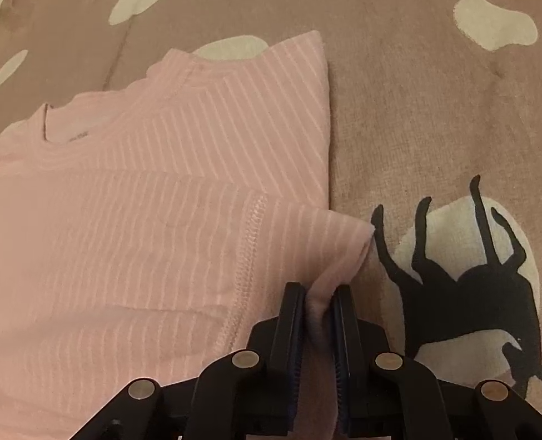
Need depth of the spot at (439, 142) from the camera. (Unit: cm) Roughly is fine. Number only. 14
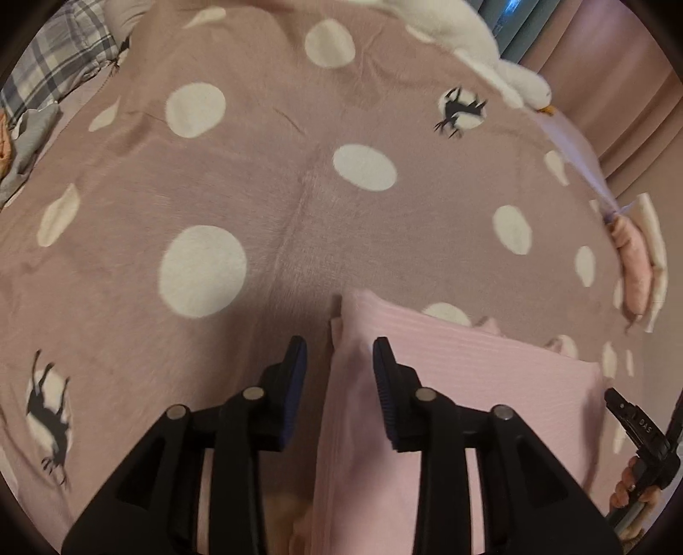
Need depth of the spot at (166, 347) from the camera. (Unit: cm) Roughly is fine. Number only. 14
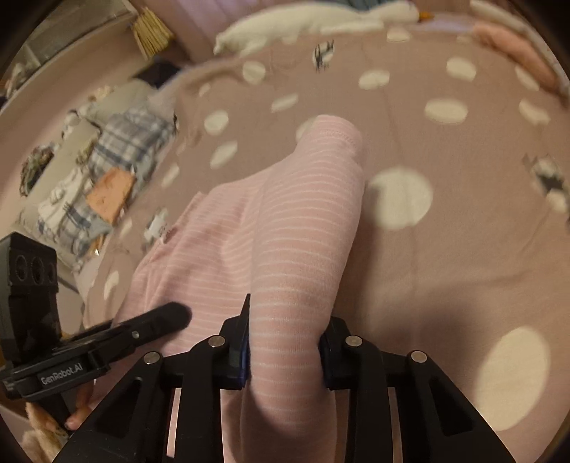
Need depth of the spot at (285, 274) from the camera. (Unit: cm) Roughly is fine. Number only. 8
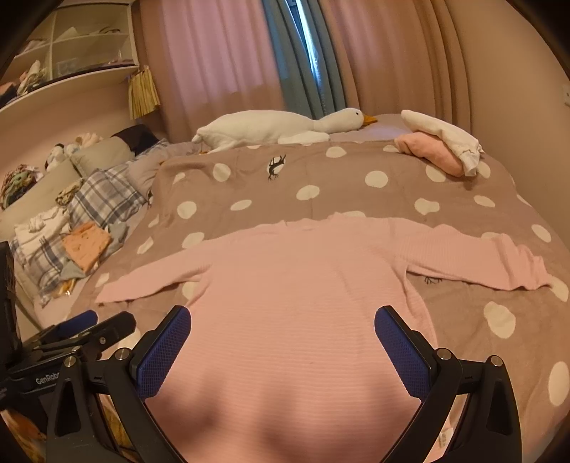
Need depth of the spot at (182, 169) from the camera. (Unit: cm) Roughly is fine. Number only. 75
